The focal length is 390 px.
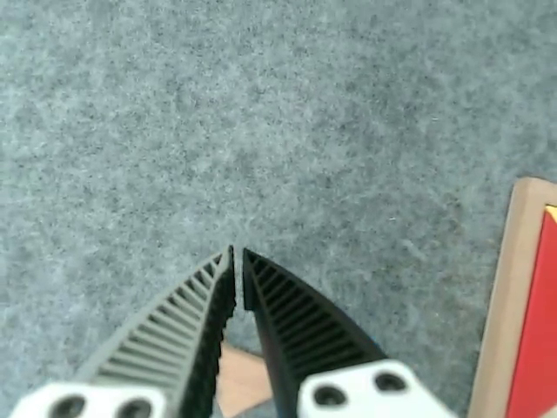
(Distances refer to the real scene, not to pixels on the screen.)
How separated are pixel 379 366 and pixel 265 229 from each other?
9.6cm

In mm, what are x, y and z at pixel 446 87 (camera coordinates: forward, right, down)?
(183, 78, -57)

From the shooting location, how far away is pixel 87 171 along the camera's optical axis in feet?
0.540

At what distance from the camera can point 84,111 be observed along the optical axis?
6.61 inches

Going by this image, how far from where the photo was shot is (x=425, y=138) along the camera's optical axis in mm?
180

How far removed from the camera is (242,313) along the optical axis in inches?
6.43

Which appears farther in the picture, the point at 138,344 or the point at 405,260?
the point at 405,260

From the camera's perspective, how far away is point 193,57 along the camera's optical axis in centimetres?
17.5

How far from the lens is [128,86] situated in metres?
0.171

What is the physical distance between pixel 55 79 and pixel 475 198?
0.191m

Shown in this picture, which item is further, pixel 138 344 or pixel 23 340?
pixel 23 340

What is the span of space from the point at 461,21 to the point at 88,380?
0.679 ft

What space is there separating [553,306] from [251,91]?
159mm

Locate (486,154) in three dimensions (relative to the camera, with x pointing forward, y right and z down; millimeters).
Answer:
(181, 96, -25)

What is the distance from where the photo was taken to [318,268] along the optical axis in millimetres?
168

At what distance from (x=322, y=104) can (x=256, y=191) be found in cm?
5.0

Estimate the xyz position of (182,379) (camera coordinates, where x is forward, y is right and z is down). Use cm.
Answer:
(7.7, -1.9, 3.3)

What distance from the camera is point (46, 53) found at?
16.9 cm

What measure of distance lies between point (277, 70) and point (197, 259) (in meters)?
0.091

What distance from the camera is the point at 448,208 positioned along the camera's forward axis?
0.579 feet

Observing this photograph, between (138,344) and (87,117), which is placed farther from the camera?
(87,117)

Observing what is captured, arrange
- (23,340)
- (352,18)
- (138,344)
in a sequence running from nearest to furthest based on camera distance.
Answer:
(138,344), (23,340), (352,18)

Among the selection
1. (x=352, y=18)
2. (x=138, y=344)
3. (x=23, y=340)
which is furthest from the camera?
(x=352, y=18)
